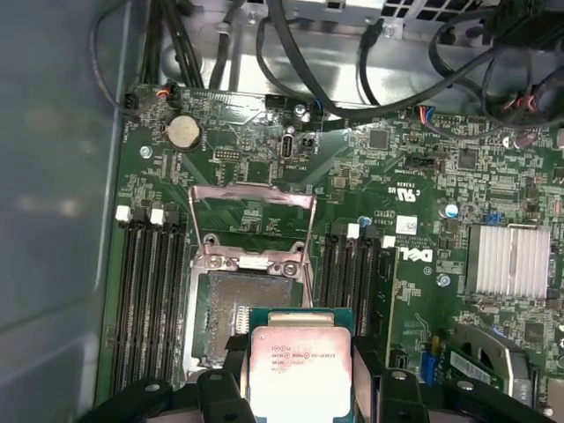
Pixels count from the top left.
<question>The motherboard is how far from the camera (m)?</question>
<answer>0.224</answer>
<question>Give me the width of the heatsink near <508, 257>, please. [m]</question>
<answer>0.047</answer>
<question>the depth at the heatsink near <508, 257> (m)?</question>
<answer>0.213</answer>
